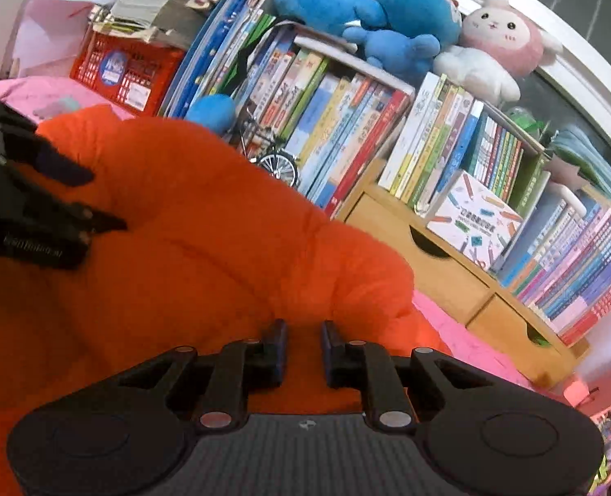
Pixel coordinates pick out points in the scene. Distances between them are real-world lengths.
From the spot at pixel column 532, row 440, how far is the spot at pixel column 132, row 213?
216 mm.
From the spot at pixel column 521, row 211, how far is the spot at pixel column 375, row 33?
349 mm.
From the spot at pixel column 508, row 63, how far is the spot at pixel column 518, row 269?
336 mm.
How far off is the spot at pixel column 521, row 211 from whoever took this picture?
386 mm.
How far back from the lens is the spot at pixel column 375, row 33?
372 mm.
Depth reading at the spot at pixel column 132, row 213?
175 mm.
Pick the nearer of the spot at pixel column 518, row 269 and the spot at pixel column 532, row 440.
The spot at pixel column 532, row 440.
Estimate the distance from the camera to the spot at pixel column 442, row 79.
381 mm.
